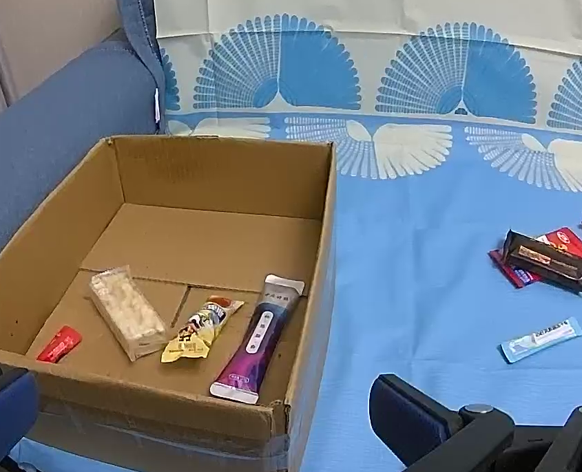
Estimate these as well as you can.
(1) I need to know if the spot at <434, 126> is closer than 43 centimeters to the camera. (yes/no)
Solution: No
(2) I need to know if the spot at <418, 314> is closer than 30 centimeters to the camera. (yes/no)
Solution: No
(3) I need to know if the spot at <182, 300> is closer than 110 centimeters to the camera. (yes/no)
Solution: Yes
